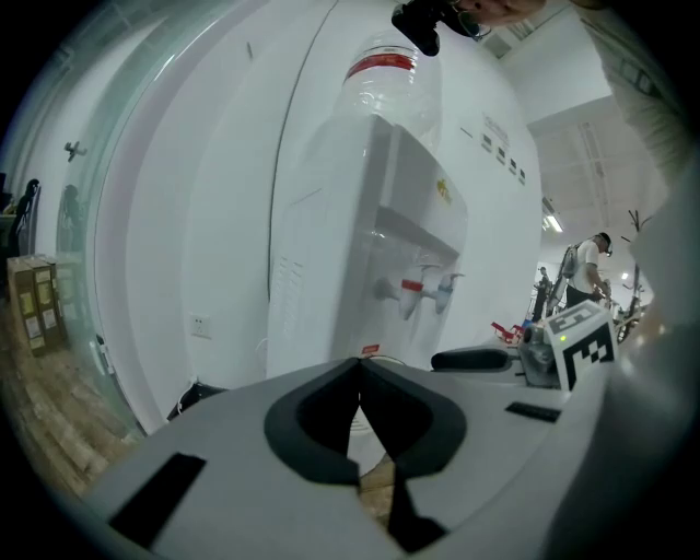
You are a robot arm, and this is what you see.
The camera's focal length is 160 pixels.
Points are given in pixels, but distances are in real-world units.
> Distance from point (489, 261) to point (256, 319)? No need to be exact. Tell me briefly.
1065 millimeters or so.
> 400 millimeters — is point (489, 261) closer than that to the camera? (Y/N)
N
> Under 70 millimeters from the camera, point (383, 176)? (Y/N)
N
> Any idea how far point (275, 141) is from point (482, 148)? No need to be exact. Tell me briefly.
approx 975 millimeters
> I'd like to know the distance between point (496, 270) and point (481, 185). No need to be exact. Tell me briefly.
~448 millimeters
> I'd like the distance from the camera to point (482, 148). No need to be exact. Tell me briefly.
The camera is 587 millimeters from point (482, 148).
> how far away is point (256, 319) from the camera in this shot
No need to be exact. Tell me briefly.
That's 503 millimeters.
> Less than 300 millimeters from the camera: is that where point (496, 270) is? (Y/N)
N
